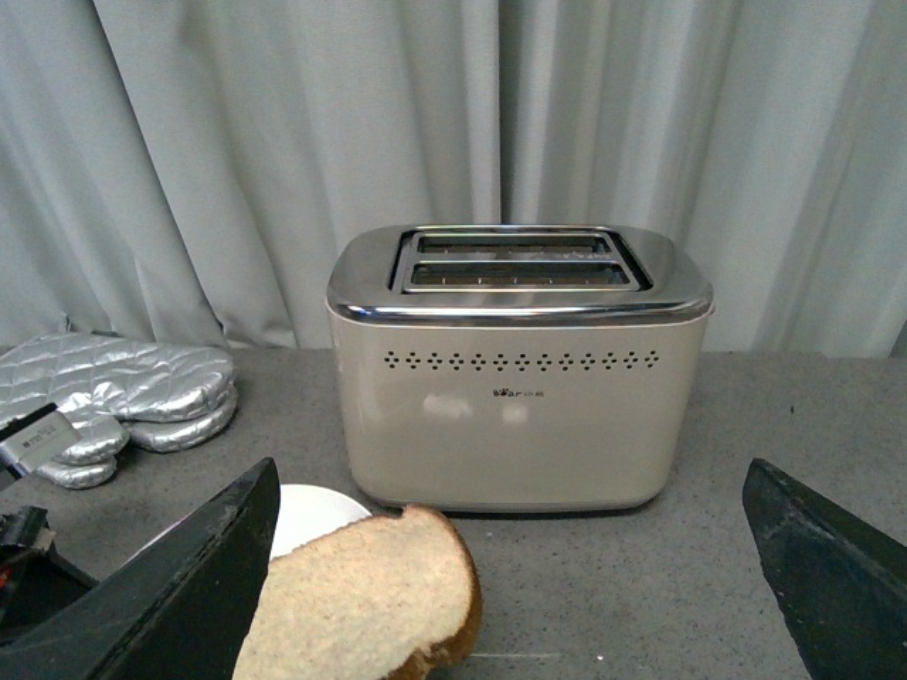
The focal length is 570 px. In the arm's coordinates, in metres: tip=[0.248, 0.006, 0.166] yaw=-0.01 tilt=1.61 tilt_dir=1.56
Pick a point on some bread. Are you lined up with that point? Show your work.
Bread: pixel (367, 595)
Going straight down, the gripper lands: below the picture
Offset right in the picture ≈ -0.058 m
Offset up in the picture ≈ 0.116 m
Picture right, in the arm's axes = (cos(yaw), sin(yaw)) = (cos(-0.01), sin(-0.01)) = (1.000, -0.010)
Picture up, in the arm's axes = (-sin(yaw), cos(yaw)) = (0.010, 1.000)
Move = offset right · picture right + offset up · picture up = -0.058 · (1.000, -0.010) + 0.116 · (0.010, 1.000) = (-0.057, 0.117) m
Target = tip + move = (0.248, 0.006) + (-0.057, 0.117) = (0.191, 0.123) m
Length of the move = √((-0.057)² + 0.117²) = 0.130 m
Lined up (within 0.02 m)? 0.130 ≥ 0.02, so no
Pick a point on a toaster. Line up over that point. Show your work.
Toaster: pixel (517, 383)
Going straight down, the gripper lands: below the picture
Offset right in the picture ≈ 0.028 m
Offset up in the picture ≈ 0.228 m
Picture right, in the arm's axes = (cos(yaw), sin(yaw)) = (cos(-0.01), sin(-0.01)) = (1.000, -0.010)
Picture up, in the arm's axes = (-sin(yaw), cos(yaw)) = (0.010, 1.000)
Move = offset right · picture right + offset up · picture up = 0.028 · (1.000, -0.010) + 0.228 · (0.010, 1.000) = (0.030, 0.228) m
Target = tip + move = (0.248, 0.006) + (0.030, 0.228) = (0.278, 0.234) m
Length of the move = √(0.030² + 0.228²) = 0.230 m
Already lined up (within 0.02 m)? 0.230 ≥ 0.02, so no
